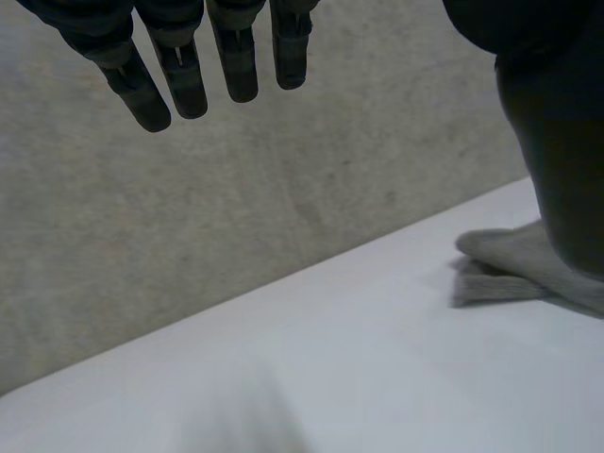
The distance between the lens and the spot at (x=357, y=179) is 73.4 centimeters.
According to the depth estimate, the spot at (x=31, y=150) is 54.8 centimeters from the camera.
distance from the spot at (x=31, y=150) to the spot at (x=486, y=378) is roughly 65.5 centimeters
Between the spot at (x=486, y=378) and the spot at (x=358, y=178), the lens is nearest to the spot at (x=486, y=378).
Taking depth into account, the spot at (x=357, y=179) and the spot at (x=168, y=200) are 35.5 centimeters apart.
